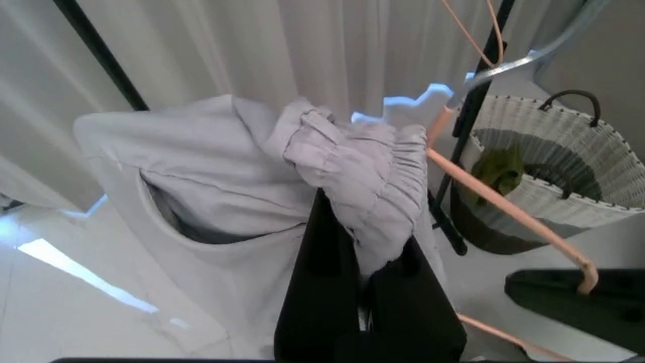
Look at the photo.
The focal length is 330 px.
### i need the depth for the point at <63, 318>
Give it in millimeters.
1203 mm

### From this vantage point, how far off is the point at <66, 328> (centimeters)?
118.2 cm

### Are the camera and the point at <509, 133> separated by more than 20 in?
Yes

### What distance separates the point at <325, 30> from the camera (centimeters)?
120.1 cm

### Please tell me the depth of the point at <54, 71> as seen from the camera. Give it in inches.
38.9 in

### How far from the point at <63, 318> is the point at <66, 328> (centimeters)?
4.3 cm

